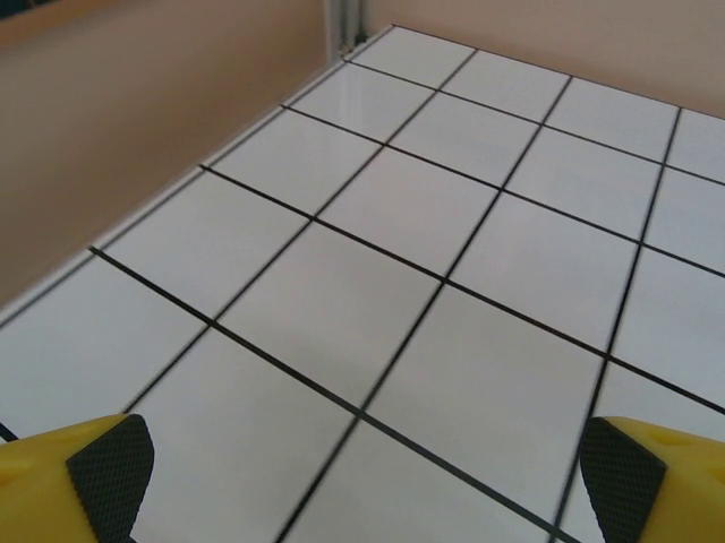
Between the spot at 129,361 and the tan side wall at 137,112, the one closer to the camera is the spot at 129,361.
The distance from the camera to the spot at 694,48 is 38.4 centimetres.
The depth of the spot at 235,424 is 22.1 centimetres.
Going straight from the tan side wall at 137,112 to the spot at 694,48 covers 46.2 centimetres.
In this image, the depth of the spot at 664,451 is roughly 7.3 centimetres.
The spot at 129,361 lies at a distance from the spot at 361,74 of about 33.7 centimetres.
Of the spot at 314,445 and the spot at 78,112, the one in front from the camera's view is the spot at 314,445.
